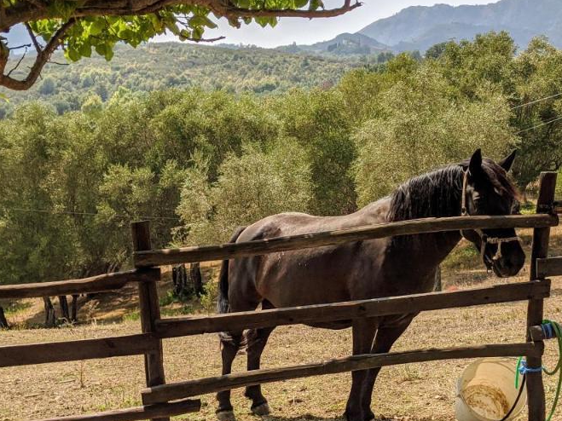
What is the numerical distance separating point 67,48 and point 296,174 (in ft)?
91.1

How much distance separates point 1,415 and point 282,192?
21597 millimetres

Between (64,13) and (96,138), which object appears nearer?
(64,13)

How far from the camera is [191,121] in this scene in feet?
136

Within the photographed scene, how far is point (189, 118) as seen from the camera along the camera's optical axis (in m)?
41.4

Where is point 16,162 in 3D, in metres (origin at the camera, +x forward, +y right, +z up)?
(40.24, -15.63, 2.76)

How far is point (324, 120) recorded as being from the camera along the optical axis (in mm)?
42000

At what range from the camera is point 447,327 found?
44.9 ft

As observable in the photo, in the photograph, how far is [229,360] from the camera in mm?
7506

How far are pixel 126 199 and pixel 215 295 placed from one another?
11.4 metres

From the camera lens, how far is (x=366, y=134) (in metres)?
28.4

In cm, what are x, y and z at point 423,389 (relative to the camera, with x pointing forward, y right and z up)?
(745, 175, -220)

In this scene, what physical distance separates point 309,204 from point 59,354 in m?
29.3

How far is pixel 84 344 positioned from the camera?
486 cm

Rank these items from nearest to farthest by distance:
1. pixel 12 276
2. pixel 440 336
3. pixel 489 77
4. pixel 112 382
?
pixel 112 382 < pixel 440 336 < pixel 12 276 < pixel 489 77

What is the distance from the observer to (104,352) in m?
4.89

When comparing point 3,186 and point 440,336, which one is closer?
point 440,336

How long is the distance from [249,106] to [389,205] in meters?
37.5

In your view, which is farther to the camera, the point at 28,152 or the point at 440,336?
the point at 28,152

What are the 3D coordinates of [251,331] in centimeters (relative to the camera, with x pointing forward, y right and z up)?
(757, -35, -146)

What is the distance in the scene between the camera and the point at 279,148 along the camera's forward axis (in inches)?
1412

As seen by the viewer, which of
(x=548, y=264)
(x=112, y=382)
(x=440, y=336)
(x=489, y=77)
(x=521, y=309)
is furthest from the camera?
(x=489, y=77)

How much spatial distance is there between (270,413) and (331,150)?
32182 millimetres
